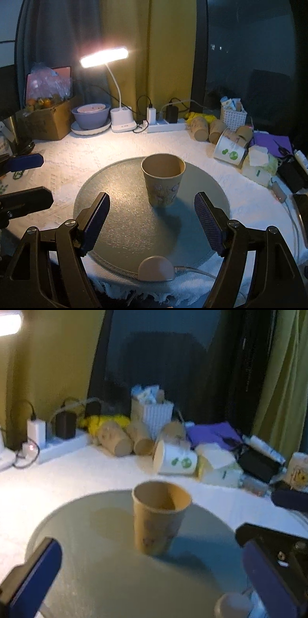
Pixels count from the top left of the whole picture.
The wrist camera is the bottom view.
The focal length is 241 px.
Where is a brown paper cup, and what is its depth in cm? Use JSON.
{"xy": [159, 518], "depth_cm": 26.8}
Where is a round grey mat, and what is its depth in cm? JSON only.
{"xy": [113, 596], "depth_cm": 24.6}
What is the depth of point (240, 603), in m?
0.240
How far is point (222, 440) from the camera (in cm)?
70.0
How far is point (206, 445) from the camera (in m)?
0.567
